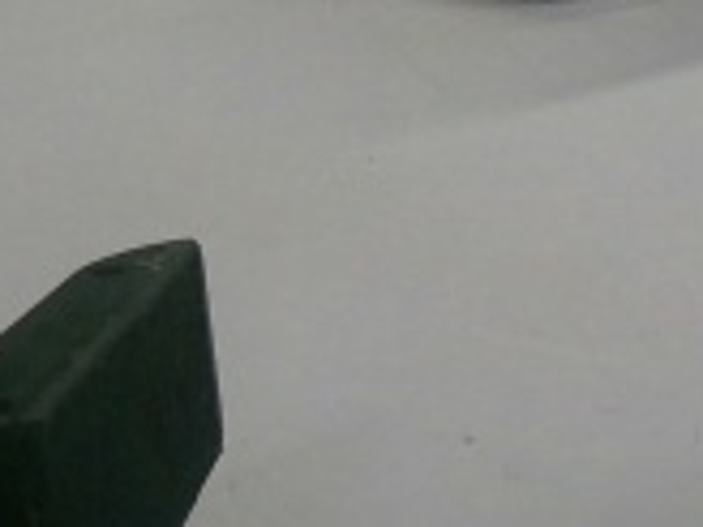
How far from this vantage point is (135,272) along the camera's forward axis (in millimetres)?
100

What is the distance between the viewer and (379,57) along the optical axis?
27.1 cm

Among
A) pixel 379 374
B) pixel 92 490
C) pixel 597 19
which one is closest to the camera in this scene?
pixel 92 490

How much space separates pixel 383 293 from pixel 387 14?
0.403ft

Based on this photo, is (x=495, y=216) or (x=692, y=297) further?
(x=495, y=216)

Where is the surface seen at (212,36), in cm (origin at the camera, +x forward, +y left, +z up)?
(27.9, 3.7, 6.3)

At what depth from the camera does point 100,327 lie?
88mm

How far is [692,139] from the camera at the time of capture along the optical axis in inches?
9.47

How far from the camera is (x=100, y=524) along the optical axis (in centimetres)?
8.2

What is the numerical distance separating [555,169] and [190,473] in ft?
0.499

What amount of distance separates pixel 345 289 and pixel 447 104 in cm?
7.7

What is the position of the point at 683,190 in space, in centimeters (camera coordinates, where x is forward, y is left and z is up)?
(22.3, -8.2, 1.8)

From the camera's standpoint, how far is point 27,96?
256 mm

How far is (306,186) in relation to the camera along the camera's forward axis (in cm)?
22.6

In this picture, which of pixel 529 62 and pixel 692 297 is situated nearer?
pixel 692 297

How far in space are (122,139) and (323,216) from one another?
57 mm

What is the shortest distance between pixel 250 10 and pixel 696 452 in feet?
0.626

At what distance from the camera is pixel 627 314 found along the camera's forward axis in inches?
7.52

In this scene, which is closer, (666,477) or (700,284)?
(666,477)

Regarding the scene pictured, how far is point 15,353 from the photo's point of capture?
8.5 centimetres

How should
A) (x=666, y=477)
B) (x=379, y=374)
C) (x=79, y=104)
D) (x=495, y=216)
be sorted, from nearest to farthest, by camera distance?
(x=666, y=477)
(x=379, y=374)
(x=495, y=216)
(x=79, y=104)

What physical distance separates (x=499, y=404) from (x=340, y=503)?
3.6 centimetres

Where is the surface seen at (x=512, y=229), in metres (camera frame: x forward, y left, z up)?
(0.213, -0.037, 0.008)
